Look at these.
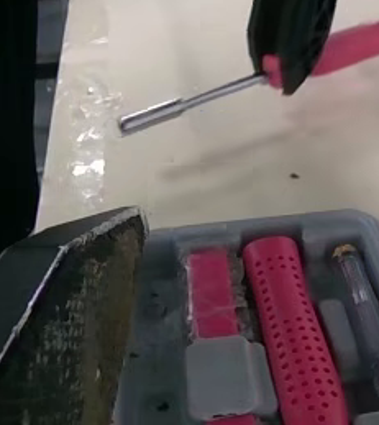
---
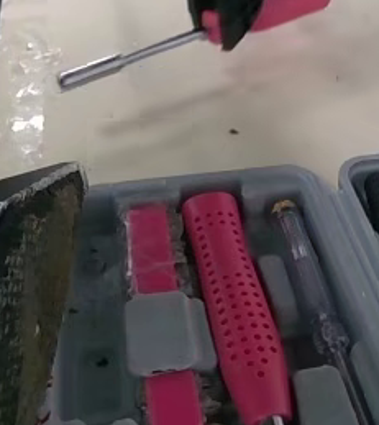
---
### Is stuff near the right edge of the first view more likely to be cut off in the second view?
no

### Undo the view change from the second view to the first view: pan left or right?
right

